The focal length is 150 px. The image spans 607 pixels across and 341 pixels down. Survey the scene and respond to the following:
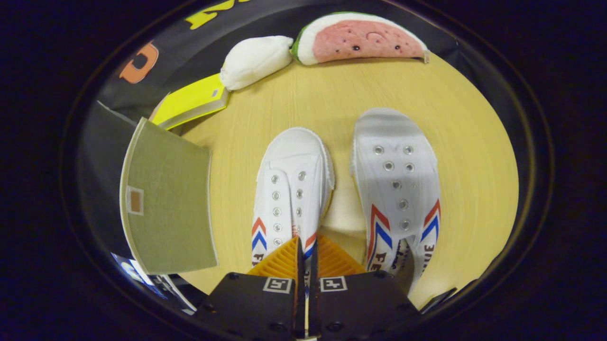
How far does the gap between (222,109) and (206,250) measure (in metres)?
0.35

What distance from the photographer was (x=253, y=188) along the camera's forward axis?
20.6 centimetres

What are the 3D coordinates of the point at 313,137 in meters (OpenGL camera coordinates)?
(0.006, 0.046, -0.162)

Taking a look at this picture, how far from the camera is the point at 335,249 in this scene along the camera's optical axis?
0.361 feet

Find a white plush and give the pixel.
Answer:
(256, 59)

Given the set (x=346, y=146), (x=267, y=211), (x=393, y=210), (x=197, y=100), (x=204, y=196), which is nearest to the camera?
(x=393, y=210)

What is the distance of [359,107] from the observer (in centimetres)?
19.4

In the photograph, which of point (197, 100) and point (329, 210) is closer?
point (329, 210)

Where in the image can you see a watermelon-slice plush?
[360,38]

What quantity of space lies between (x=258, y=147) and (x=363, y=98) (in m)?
0.19

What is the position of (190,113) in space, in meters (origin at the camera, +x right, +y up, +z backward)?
(-0.283, 0.169, -0.256)

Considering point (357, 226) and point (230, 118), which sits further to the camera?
point (230, 118)

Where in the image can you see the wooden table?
(464, 156)

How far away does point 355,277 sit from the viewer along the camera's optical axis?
0.204ft

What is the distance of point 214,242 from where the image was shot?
203mm

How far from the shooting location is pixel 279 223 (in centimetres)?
14.0

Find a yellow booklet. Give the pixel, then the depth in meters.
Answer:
(192, 100), 0.260 meters

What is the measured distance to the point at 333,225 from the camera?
0.16 metres

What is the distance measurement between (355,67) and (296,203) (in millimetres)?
313

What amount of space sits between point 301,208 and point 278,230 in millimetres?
35

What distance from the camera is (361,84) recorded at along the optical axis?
207mm
